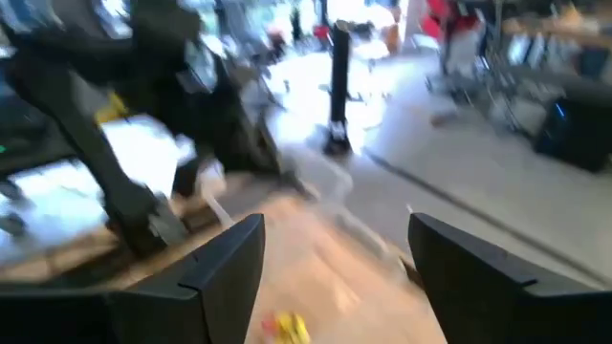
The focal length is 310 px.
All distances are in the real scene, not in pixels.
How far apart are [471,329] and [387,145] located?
2.782 metres

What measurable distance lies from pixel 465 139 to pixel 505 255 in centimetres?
306.1

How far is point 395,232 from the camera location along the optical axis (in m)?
1.892

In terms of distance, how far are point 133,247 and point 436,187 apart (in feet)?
6.768

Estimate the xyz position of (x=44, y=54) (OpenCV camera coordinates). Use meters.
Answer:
(-0.334, -0.149, 0.386)

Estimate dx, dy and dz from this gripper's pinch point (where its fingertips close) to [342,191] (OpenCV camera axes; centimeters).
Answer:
(5.2, 1.7, 48.6)

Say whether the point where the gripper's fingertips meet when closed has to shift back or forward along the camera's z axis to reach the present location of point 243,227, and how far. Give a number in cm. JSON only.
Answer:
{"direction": "back", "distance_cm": 1.9}

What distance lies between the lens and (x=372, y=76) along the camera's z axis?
423.1cm

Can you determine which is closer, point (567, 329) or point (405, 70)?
point (567, 329)

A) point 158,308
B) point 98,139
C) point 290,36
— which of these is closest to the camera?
point 158,308

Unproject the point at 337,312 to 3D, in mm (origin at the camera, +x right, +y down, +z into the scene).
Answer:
(48, 250, 552)

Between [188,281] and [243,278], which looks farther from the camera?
[243,278]

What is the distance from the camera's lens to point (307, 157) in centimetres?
73.3

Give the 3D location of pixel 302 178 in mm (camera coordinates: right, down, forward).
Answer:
(-19, 13, 802)

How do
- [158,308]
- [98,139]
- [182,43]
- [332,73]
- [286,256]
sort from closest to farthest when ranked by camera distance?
[158,308] → [182,43] → [98,139] → [286,256] → [332,73]

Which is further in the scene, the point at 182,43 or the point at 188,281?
the point at 182,43

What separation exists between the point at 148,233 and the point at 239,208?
20.7 centimetres

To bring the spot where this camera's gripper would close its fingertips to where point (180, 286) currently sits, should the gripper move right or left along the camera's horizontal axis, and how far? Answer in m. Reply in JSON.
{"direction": "left", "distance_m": 0.035}

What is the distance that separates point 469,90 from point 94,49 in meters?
3.768

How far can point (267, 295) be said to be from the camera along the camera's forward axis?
22.99 inches

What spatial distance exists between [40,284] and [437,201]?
2080 mm

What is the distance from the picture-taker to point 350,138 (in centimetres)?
290.4

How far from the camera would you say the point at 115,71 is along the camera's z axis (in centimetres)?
30.2

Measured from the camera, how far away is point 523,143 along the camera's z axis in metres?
2.695

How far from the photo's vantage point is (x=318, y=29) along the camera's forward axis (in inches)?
113.49

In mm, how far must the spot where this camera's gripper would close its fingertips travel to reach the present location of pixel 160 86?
266

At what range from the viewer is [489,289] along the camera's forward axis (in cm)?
6.6
